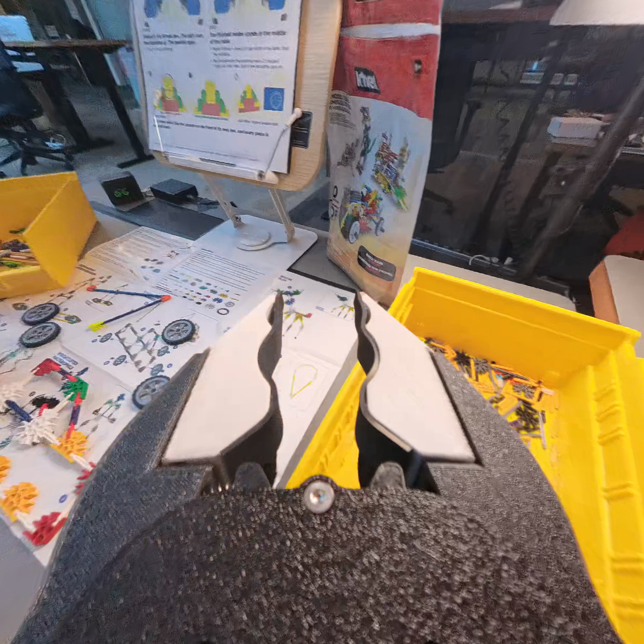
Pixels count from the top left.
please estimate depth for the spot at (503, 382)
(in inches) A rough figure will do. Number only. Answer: 13
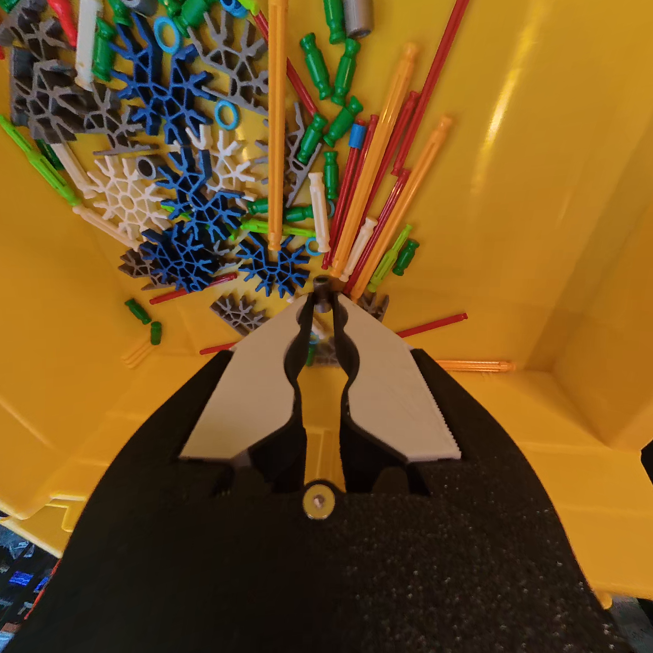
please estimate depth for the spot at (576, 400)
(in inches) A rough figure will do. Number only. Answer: 6
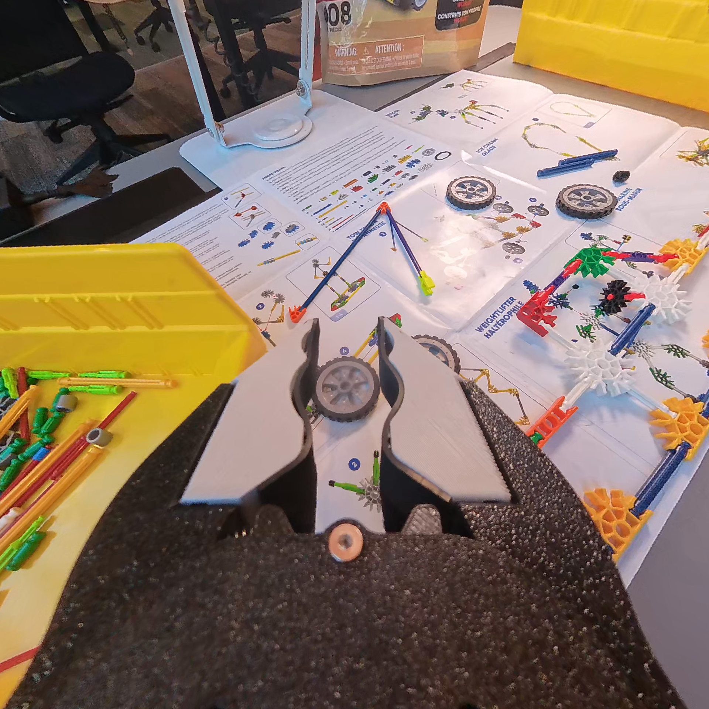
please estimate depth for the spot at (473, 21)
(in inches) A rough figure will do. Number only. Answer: 16
